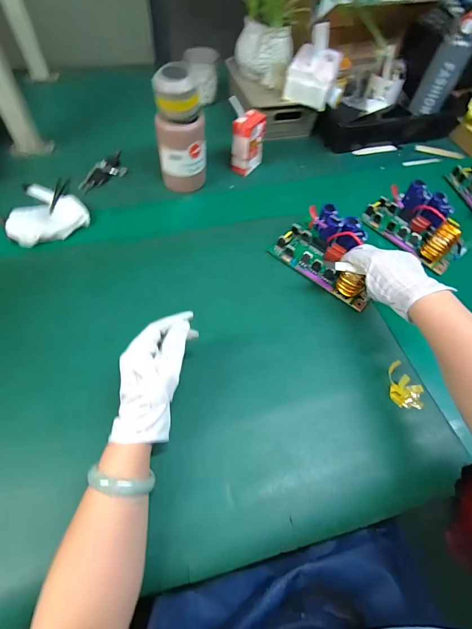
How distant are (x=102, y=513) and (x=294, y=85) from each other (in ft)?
2.68

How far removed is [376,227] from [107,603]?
0.68 m

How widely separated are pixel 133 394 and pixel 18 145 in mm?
653

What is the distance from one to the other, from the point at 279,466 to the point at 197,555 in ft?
0.43

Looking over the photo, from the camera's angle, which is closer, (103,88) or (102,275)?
(102,275)

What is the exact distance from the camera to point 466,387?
0.34 meters

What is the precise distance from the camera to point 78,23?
0.94m

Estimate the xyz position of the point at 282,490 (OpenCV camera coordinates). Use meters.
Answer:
(0.056, 0.212, 0.386)

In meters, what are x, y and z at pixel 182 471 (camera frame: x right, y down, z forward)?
(-0.066, 0.192, 0.393)

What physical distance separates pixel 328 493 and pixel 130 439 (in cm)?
24.8

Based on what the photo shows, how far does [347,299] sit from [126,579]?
1.539 feet

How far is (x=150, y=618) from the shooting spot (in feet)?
1.30

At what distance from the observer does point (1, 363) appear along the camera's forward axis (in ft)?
1.76

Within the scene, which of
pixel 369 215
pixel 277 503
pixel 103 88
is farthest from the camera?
pixel 103 88

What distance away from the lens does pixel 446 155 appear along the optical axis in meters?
0.75

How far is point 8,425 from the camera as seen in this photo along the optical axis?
55.5cm

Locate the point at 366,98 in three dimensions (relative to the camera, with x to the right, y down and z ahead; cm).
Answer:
(34.3, -56.7, 84.2)

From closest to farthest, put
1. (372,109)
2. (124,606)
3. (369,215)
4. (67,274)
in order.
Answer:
1. (124,606)
2. (67,274)
3. (369,215)
4. (372,109)

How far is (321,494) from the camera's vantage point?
1.280 feet

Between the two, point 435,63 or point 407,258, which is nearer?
point 407,258

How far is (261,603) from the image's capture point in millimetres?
378

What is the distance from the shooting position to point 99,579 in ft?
1.01
